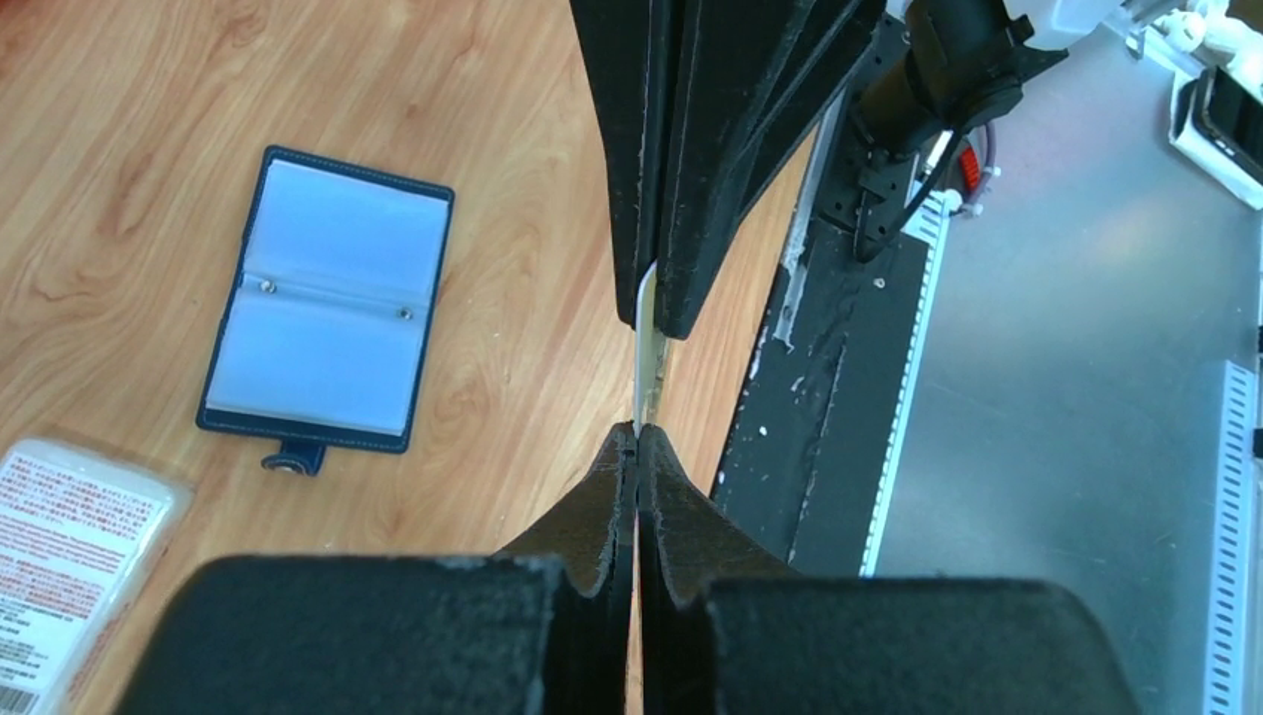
> Along its longest axis, how long is the card holder? A rough figure will do. Say it as you would aloud.
seventeen centimetres
> what is distance of the card holder to the camera
A rough figure will do. Say it as you would aloud.
thirty-four centimetres
